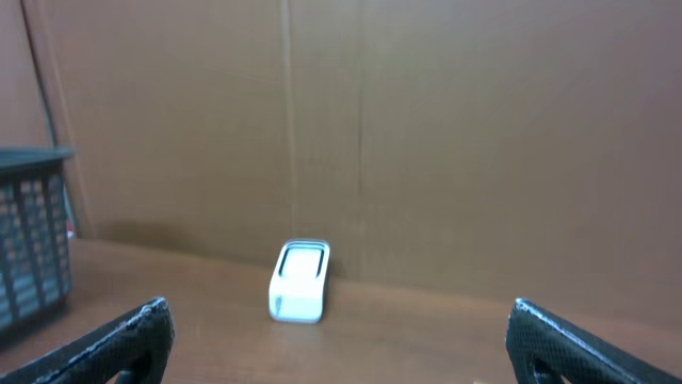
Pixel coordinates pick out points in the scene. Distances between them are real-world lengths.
Query: Report the point-to-point distance between the spot at column 575, row 214 and the spot at column 297, row 179. Round it.
Result: 49 cm
Query: So how far away from us is the spot at column 337, row 175 in this picture? Round it.
Result: 67 cm
Query: Checking: how far is the spot at column 113, row 283 from my camera right now? Round it.
Result: 71 cm
Query: Please tell me the depth of the spot at column 522, row 158 as seen from the camera. Round it.
Result: 56 cm
